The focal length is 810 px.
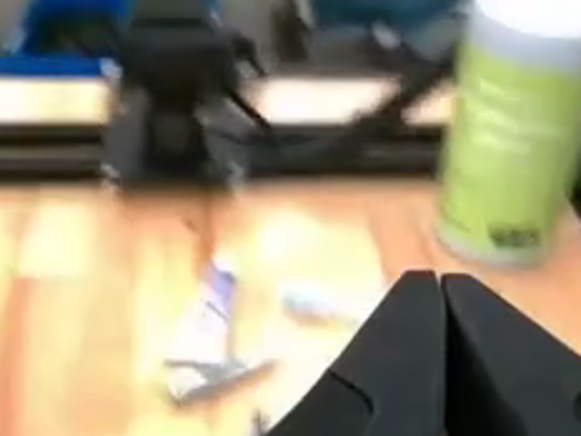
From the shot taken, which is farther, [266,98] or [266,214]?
[266,98]

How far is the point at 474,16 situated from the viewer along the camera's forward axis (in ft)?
1.865

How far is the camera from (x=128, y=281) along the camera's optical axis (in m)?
0.628

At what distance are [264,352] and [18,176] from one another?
290 mm

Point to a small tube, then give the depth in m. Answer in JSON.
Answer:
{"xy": [206, 332], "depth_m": 0.580}

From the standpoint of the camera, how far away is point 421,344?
8.1 cm

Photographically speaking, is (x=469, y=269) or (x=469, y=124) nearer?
(x=469, y=124)

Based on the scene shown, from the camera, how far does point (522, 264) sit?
648 mm

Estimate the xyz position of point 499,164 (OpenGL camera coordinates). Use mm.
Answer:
(157, 40, -594)

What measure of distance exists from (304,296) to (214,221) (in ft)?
0.384

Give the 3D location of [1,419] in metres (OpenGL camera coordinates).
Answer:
(-0.177, -0.124, -0.525)

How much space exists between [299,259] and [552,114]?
229 millimetres

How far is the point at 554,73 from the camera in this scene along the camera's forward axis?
0.541 meters

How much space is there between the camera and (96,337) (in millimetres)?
582

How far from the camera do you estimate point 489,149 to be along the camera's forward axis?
23.33 inches

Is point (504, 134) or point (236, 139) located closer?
point (504, 134)

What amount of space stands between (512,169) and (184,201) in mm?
281

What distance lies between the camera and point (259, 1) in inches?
119.96

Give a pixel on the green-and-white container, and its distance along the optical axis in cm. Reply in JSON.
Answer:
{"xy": [524, 116], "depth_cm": 56.3}
